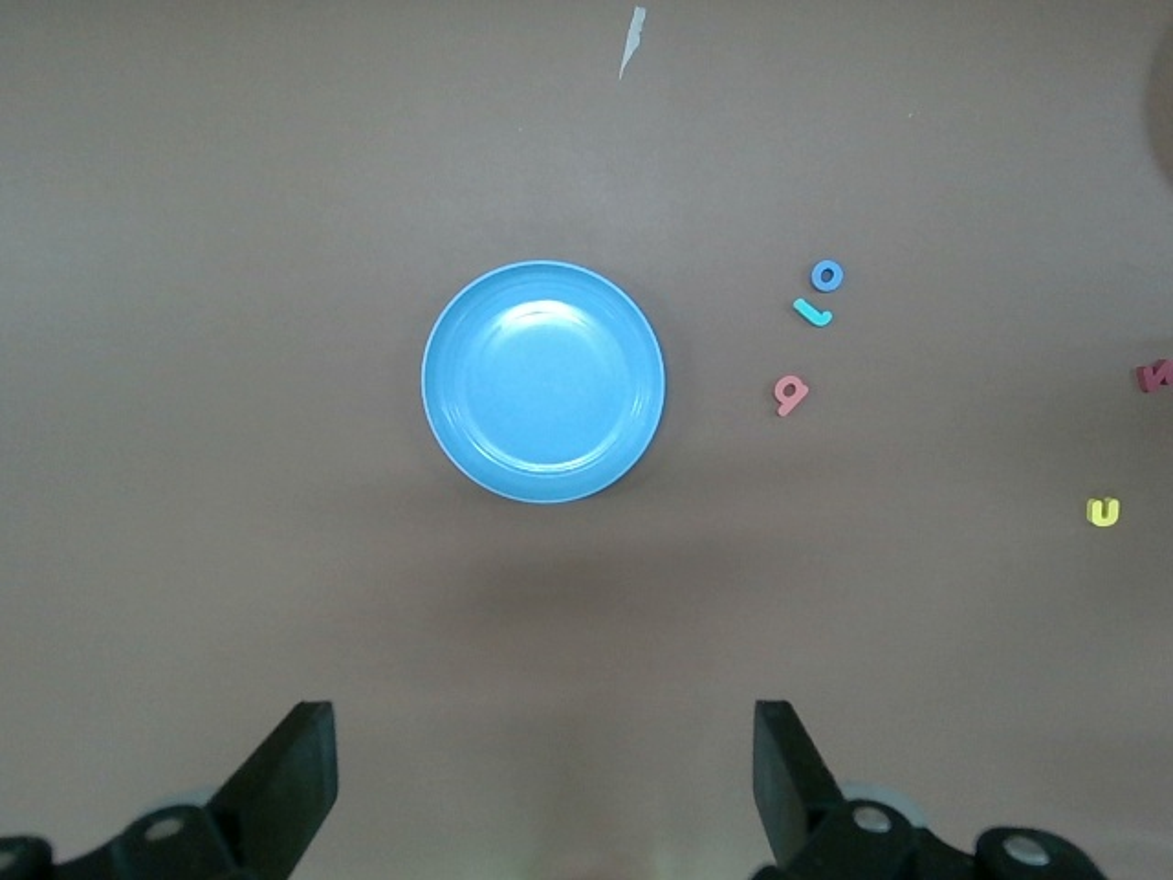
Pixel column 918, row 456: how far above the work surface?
Its height is 0 mm.
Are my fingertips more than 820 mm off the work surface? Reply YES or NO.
NO.
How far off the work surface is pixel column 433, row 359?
Its height is 18 mm.
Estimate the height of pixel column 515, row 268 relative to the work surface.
It's 20 mm up.
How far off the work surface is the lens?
It's 601 mm up.
